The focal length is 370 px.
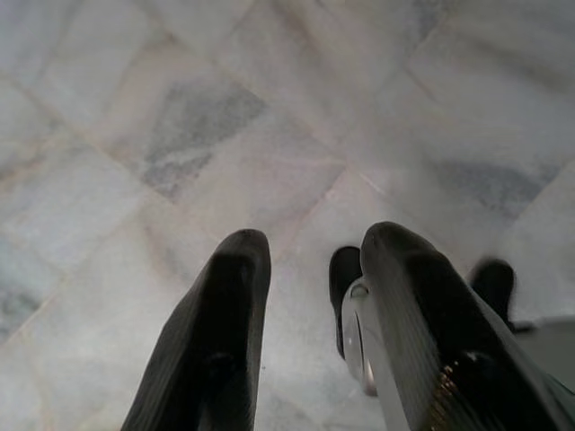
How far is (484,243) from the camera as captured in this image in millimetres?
636

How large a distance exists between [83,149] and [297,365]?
56.4cm

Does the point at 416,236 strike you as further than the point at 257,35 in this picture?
No

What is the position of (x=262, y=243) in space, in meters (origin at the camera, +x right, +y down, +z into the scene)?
(-0.009, 0.009, 0.115)

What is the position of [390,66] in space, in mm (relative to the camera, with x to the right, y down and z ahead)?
(178, -267, 652)

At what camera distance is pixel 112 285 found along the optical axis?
0.675 metres

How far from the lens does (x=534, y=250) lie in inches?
24.86

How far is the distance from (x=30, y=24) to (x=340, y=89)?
25.05 inches

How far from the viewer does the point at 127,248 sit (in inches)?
26.56

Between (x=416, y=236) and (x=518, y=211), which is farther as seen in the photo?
(x=518, y=211)

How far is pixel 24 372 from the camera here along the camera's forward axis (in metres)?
0.682

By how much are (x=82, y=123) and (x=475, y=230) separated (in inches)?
29.48

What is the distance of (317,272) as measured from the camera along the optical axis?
65.1 cm

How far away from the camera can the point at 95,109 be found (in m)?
0.686

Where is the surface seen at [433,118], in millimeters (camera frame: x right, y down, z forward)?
(253, -173, 646)

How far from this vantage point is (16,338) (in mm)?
685

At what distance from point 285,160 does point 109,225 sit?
35.0 centimetres

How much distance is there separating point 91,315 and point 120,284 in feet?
0.271

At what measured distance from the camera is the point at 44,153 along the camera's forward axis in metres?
0.690

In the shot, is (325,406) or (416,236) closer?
(416,236)

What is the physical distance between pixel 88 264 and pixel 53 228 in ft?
0.320
